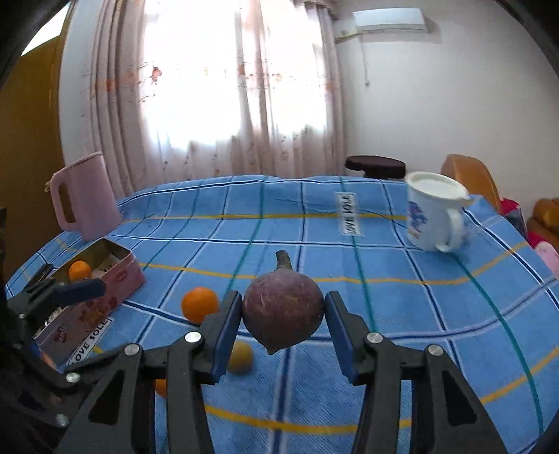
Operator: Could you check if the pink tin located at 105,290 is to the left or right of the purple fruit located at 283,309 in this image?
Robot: left
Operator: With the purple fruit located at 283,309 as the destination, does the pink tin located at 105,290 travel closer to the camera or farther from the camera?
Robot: closer
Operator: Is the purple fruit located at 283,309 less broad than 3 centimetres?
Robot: no
